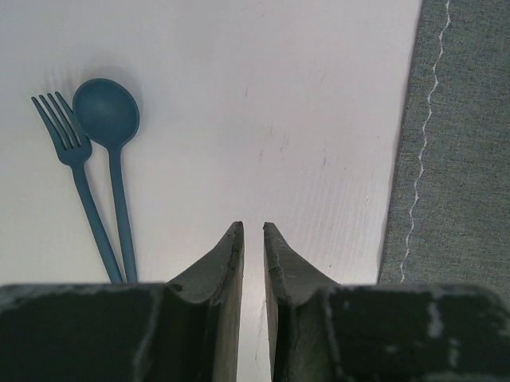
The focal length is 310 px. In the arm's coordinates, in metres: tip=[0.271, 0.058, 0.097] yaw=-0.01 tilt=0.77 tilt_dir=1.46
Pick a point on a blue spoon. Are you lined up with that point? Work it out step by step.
Blue spoon: pixel (105, 107)
Going straight down, the gripper lands at: (242, 204)
Gap right in the image ≈ -0.091 m
Gap up in the image ≈ 0.068 m
Image right, in the arm's axes = (cos(yaw), sin(yaw)) = (cos(-0.01), sin(-0.01)) = (1.000, -0.010)
Image up, in the arm's axes = (-sin(yaw), cos(yaw)) = (0.010, 1.000)
Move = gap right · image right + gap up · image up = -0.091 · (1.000, -0.010) + 0.068 · (0.010, 1.000) = (-0.090, 0.069) m
Target = tip + move = (0.271, 0.058) + (-0.090, 0.069) = (0.181, 0.127) m
Distance to move = √((-0.090)² + 0.069²) = 0.113 m
Lined up (within 0.02 m)? 0.113 ≥ 0.02, so no
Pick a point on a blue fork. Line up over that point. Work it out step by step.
Blue fork: pixel (73, 146)
Going straight down, the gripper lands at: (242, 204)
Gap right in the image ≈ -0.117 m
Gap up in the image ≈ 0.044 m
Image right, in the arm's axes = (cos(yaw), sin(yaw)) = (cos(-0.01), sin(-0.01)) = (1.000, -0.010)
Image up, in the arm's axes = (-sin(yaw), cos(yaw)) = (0.010, 1.000)
Move = gap right · image right + gap up · image up = -0.117 · (1.000, -0.010) + 0.044 · (0.010, 1.000) = (-0.117, 0.045) m
Target = tip + move = (0.271, 0.058) + (-0.117, 0.045) = (0.154, 0.103) m
Distance to move = √((-0.117)² + 0.045²) = 0.125 m
Already lined up (within 0.02 m)? 0.125 ≥ 0.02, so no
